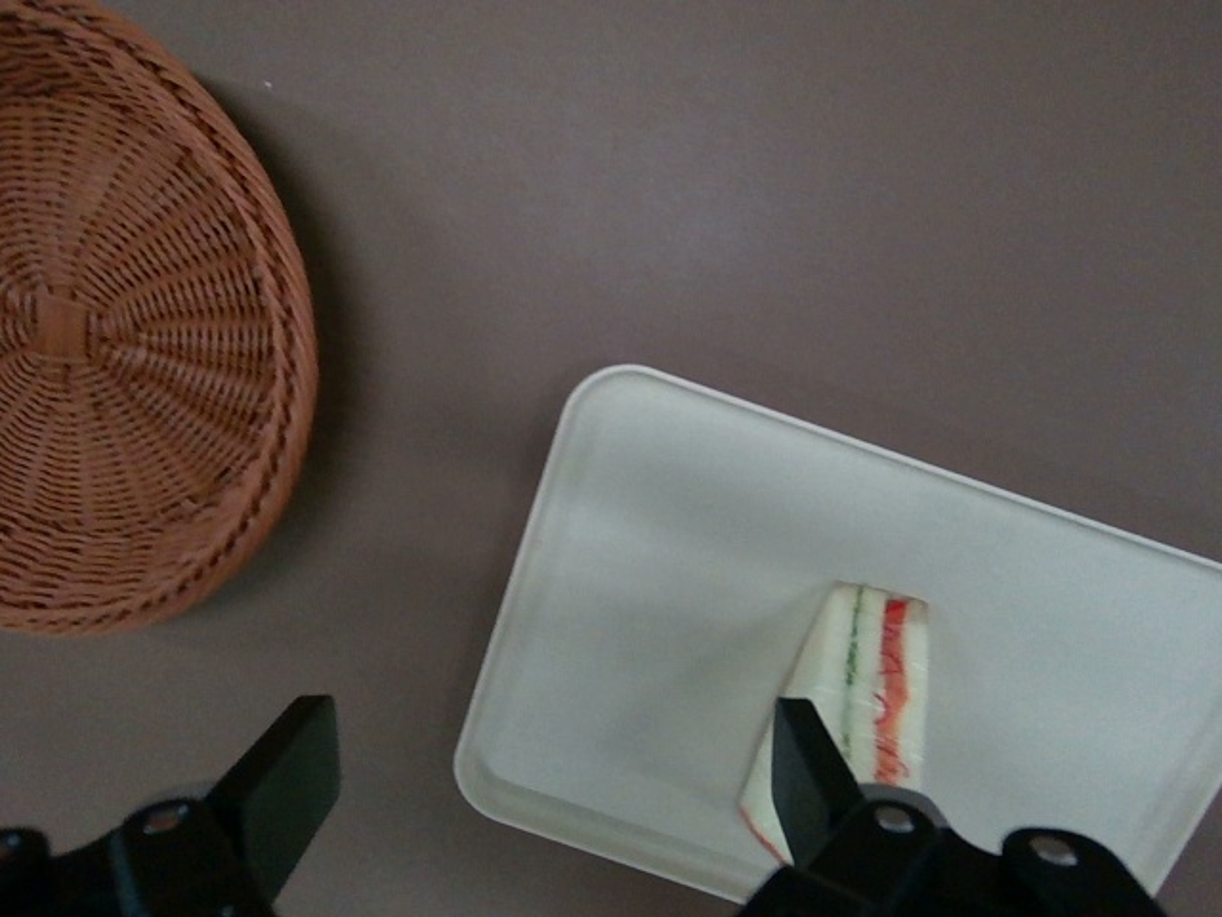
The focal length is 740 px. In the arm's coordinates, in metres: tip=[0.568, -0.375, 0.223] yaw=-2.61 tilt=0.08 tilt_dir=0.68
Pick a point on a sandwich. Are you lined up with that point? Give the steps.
Sandwich: pixel (877, 677)
Going straight down, the gripper lands at: (624, 495)
Error right in the picture: about 0.119 m
Error up in the picture: about -0.078 m
Picture right, in the arm's axes = (cos(yaw), sin(yaw)) = (cos(-2.61), sin(-2.61)) = (-0.862, -0.507)
Picture up, in the arm's axes = (-sin(yaw), cos(yaw)) = (0.507, -0.862)
Move = error right * picture right + error up * picture up = 0.119 * (-0.862, -0.507) + (-0.078) * (0.507, -0.862) = (-0.142, 0.007) m
Goal = tip + move = (0.568, -0.375) + (-0.142, 0.007) = (0.426, -0.368) m
Distance to move = sqrt((-0.142)^2 + 0.007^2) = 0.142 m
Lined up (within 0.02 m)? 0.142 >= 0.02, so no
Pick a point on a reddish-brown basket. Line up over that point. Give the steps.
Reddish-brown basket: pixel (115, 325)
Going straight down, the gripper lands at: (624, 495)
Error right in the picture: about -0.253 m
Error up in the picture: about 0.088 m
Picture right, in the arm's axes = (cos(yaw), sin(yaw)) = (cos(-2.61), sin(-2.61)) = (-0.862, -0.507)
Picture up, in the arm's axes = (-sin(yaw), cos(yaw)) = (0.507, -0.862)
Move = error right * picture right + error up * picture up = -0.253 * (-0.862, -0.507) + 0.088 * (0.507, -0.862) = (0.263, 0.052) m
Goal = tip + move = (0.568, -0.375) + (0.263, 0.052) = (0.831, -0.323) m
Distance to move = sqrt(0.263^2 + 0.052^2) = 0.268 m
Lined up before the move (within 0.02 m)? 0.268 >= 0.02, so no
